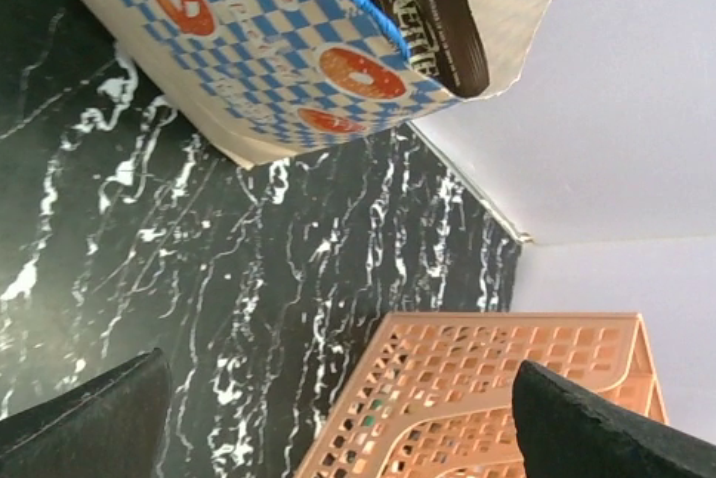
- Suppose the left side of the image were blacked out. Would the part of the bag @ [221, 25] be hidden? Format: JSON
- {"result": "yes"}
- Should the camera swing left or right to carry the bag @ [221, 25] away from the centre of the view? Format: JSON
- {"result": "right"}
